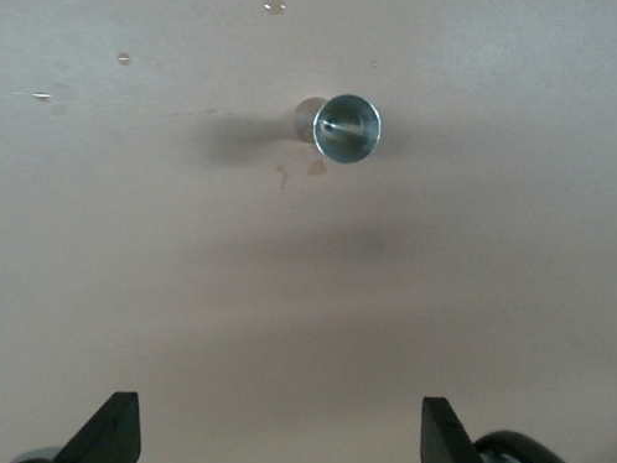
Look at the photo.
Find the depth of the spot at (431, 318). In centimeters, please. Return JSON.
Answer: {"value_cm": 52.5}
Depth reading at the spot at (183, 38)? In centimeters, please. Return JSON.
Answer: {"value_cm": 40.5}
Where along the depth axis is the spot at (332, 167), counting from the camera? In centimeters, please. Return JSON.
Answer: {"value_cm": 45.8}
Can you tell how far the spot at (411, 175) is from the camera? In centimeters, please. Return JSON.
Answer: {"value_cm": 47.5}
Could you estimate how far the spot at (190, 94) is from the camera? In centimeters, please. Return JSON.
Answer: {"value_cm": 41.7}
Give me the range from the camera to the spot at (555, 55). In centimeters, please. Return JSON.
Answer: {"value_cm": 46.9}
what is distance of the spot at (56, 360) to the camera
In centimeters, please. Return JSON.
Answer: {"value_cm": 45.9}
